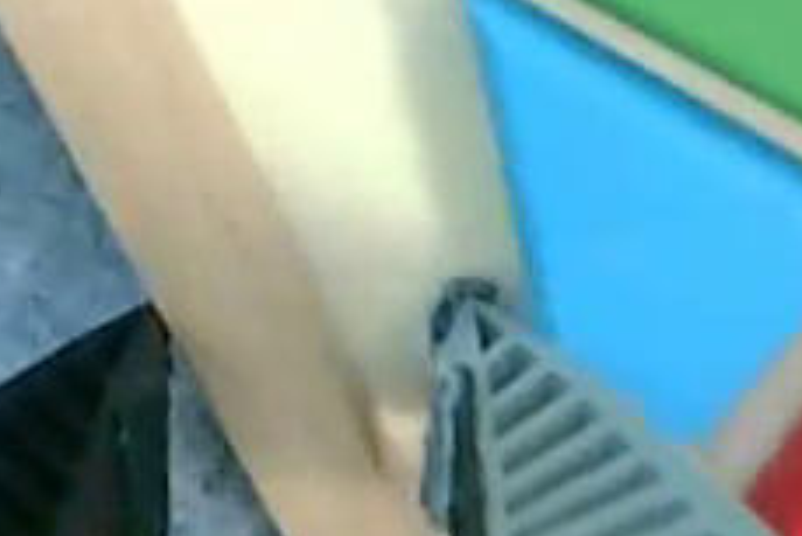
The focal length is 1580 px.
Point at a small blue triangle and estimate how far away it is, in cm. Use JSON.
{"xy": [656, 218], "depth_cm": 11.3}
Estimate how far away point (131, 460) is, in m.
0.12
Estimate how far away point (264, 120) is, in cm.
11.5
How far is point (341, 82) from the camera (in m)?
0.11
